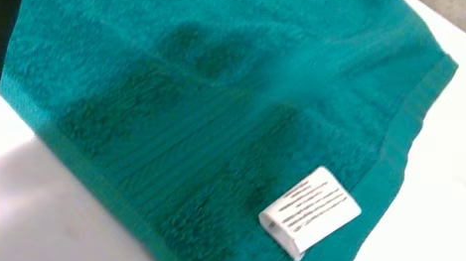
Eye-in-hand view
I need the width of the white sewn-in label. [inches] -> Approximately 1 in.
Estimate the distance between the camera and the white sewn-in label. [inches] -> Approximately 6 in.
